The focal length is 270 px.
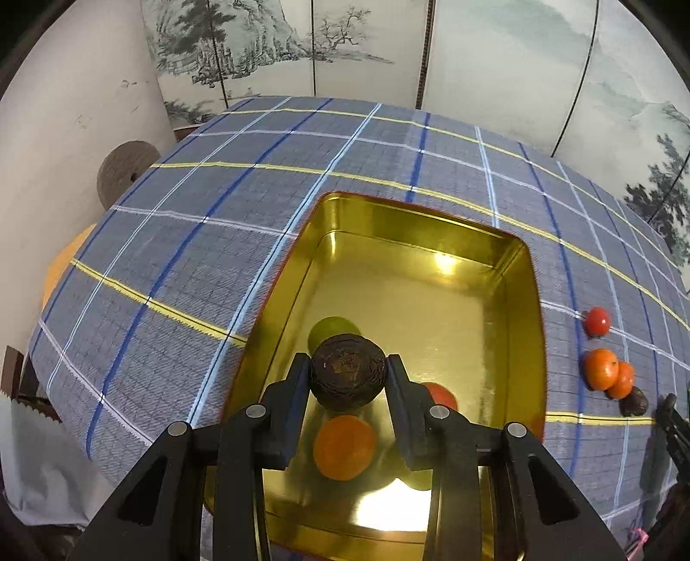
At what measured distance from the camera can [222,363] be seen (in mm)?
177

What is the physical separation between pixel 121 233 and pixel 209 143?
220 millimetres

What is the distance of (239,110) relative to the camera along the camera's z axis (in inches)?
17.56

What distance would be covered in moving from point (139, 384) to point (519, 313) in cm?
31.4

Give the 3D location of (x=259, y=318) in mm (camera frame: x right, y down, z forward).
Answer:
(-48, 15, 140)

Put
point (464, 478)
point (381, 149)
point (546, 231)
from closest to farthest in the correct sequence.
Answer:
point (464, 478), point (546, 231), point (381, 149)

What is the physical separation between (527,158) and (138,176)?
171.1cm

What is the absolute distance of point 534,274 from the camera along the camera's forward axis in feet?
0.53

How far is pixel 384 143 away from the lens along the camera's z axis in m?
0.34

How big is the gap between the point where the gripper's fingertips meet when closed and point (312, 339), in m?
0.04

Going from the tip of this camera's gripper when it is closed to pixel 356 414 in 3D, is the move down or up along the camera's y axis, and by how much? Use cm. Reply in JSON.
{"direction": "down", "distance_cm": 4.5}

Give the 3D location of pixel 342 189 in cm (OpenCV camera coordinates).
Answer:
(-0.5, -11.4, 27.8)

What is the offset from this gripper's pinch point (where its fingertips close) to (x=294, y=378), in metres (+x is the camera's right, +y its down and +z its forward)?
(-0.019, -0.003, -0.037)

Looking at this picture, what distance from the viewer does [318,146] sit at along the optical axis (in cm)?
33.5

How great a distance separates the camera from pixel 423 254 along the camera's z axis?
228 mm

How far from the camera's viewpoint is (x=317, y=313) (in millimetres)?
197

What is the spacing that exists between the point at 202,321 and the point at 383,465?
0.17m

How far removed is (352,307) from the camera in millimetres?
201

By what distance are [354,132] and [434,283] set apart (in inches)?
11.57

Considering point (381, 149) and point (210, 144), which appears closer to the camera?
point (381, 149)

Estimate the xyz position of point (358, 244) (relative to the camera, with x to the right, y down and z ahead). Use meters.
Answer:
(0.011, -0.043, 0.232)

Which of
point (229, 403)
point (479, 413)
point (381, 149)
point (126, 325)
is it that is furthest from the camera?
point (381, 149)

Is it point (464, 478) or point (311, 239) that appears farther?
point (311, 239)

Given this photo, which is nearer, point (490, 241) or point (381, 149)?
point (490, 241)

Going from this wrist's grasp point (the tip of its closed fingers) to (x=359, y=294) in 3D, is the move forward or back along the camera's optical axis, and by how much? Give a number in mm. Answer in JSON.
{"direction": "forward", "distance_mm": 76}

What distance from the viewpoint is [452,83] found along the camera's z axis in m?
0.57

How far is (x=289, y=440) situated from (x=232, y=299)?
161 millimetres
